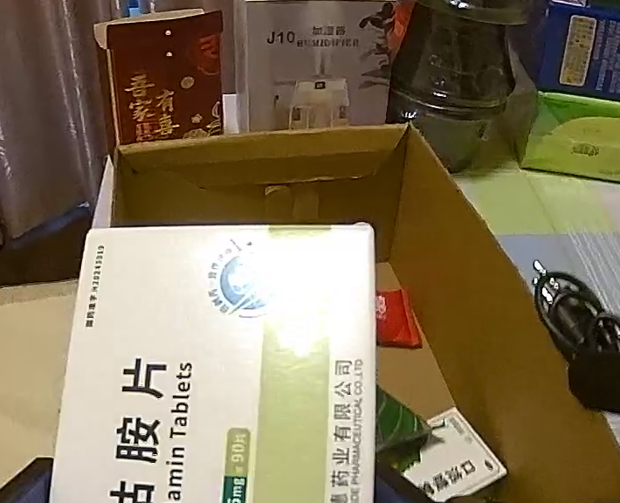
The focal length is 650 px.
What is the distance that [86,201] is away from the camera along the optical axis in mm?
1775

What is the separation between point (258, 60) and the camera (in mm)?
561

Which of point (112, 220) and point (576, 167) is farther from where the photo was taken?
point (576, 167)

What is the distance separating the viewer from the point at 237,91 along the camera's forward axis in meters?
0.606

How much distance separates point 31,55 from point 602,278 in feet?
4.646

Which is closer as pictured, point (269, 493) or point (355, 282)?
point (269, 493)

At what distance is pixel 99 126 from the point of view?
64.50 inches

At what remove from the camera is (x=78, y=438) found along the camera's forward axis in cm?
12.4

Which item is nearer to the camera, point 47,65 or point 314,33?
point 314,33

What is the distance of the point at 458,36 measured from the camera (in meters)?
0.566

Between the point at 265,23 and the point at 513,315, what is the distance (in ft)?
1.098

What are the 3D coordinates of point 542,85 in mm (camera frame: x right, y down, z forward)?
(236, -168, 612)

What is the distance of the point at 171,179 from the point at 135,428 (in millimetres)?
337

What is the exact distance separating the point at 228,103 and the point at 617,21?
1.296 feet

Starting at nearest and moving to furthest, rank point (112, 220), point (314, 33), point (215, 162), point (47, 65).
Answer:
point (112, 220) < point (215, 162) < point (314, 33) < point (47, 65)

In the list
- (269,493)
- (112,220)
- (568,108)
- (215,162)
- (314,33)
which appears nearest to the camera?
(269,493)

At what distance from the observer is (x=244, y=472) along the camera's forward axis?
12.2 cm

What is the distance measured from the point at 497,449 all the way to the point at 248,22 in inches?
15.42

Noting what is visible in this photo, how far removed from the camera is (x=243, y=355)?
13.2 centimetres

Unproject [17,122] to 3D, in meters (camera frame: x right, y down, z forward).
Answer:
(-0.734, -0.344, 1.533)

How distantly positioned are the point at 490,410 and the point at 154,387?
0.967 ft

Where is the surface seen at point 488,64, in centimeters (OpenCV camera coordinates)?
(17.1, -17.7, 58.5)

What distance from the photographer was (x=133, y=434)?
0.124 meters
